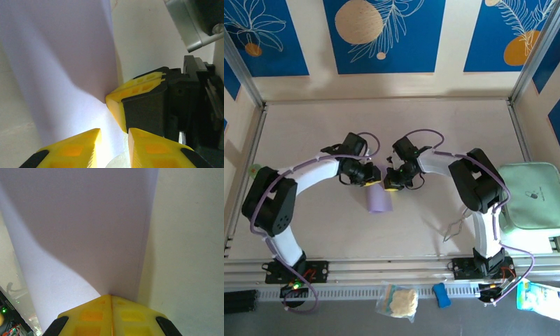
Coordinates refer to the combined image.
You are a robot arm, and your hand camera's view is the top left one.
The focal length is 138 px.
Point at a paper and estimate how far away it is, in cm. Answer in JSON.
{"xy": [52, 69], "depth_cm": 11.3}
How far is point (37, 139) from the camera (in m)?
0.124
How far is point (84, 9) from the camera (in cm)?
11.3
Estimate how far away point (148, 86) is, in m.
0.120
